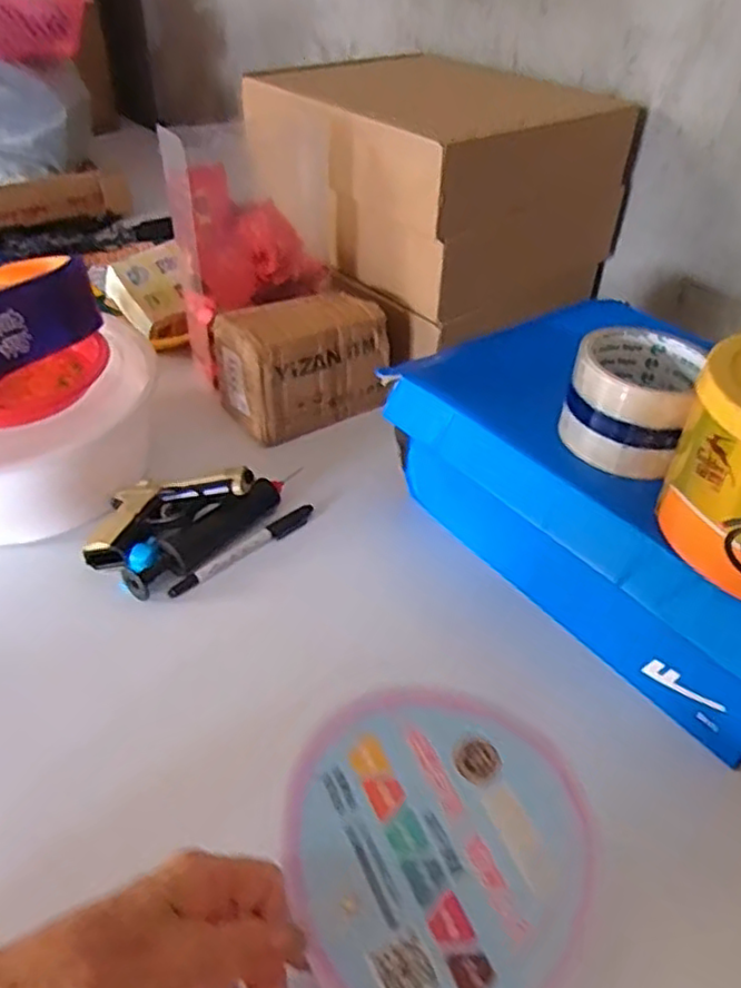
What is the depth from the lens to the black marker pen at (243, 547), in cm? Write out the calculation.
Edge pixels: (167, 592), (314, 509)
True size across the view ≈ 13.1 cm
Size in pixels = √((314 − 167)² + (592 − 509)²) = 169 px
Focal length ≈ 740 px
Distance from the camera = focal length × true size ÷ size in pixels = 740 × 13.1 ÷ 169 = 57.4 cm
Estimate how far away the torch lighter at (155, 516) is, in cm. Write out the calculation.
Edge pixels: (85, 562), (245, 466)
True size across the view ≈ 14.6 cm
Size in pixels = √((245 − 85)² + (562 − 466)²) = 187 px
Distance from the camera = focal length × true size ÷ size in pixels = 740 × 14.6 ÷ 187 = 57.8 cm
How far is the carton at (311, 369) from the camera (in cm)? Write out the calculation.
Edge pixels: (214, 360), (389, 360)
True size across the view ≈ 16.7 cm
Size in pixels = 389 − 214 = 175 px
Distance from the camera = focal length × true size ÷ size in pixels = 740 × 16.7 ÷ 175 = 70.6 cm
